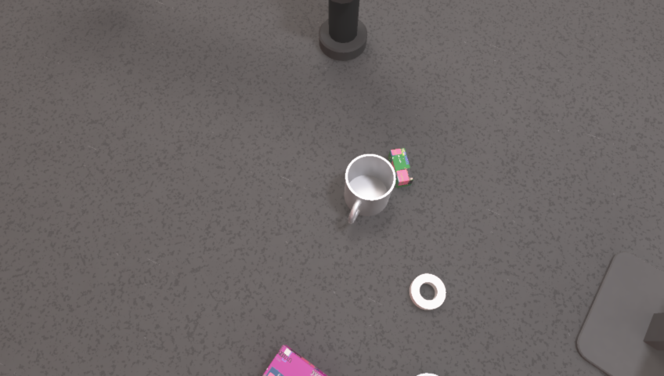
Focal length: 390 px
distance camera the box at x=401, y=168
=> about 75.8 cm
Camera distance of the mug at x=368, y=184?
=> about 77.3 cm
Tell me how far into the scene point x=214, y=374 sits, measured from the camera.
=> about 64.9 cm
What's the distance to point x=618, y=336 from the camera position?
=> about 66.1 cm
